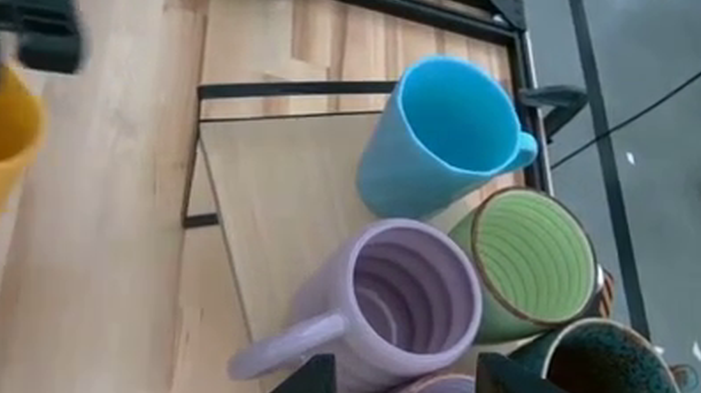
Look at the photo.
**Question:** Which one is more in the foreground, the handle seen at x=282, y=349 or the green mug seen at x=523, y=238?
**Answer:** The handle is closer.

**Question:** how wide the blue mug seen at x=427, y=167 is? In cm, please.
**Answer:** Around 11.7 cm, I'd say.

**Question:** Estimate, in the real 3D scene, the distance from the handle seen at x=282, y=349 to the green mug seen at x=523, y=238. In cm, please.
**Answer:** My estimate is 16.7 cm.

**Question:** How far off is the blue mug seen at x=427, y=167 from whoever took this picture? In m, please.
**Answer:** Roughly 0.359 m.

